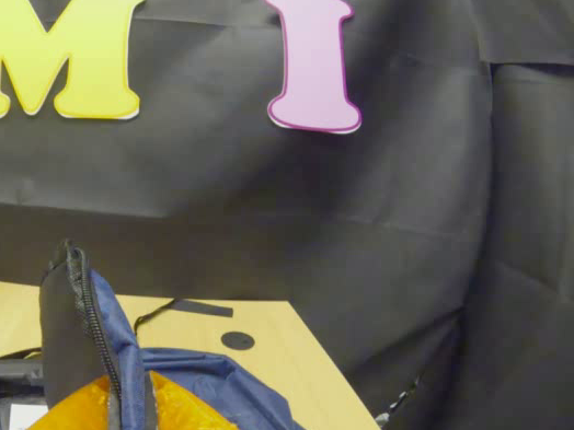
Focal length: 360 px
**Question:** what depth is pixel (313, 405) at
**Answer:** ~42.9 centimeters

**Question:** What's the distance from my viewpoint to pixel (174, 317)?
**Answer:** ~57.3 centimeters

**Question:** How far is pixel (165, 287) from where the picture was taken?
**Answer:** ~61.5 centimeters

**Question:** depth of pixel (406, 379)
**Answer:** ~77.3 centimeters

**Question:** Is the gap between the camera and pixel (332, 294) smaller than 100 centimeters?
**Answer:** Yes

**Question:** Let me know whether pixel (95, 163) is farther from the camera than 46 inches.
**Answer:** No

